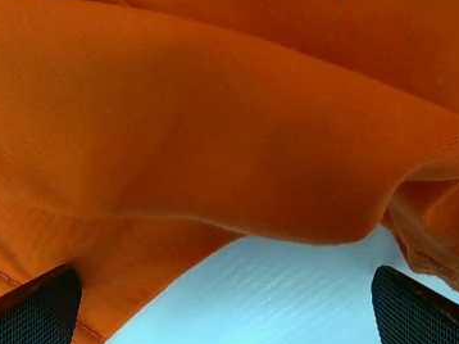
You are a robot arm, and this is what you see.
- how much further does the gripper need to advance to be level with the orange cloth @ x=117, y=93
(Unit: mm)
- 6 mm.
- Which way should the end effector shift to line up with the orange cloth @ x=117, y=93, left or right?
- For the orange cloth @ x=117, y=93, it's left.
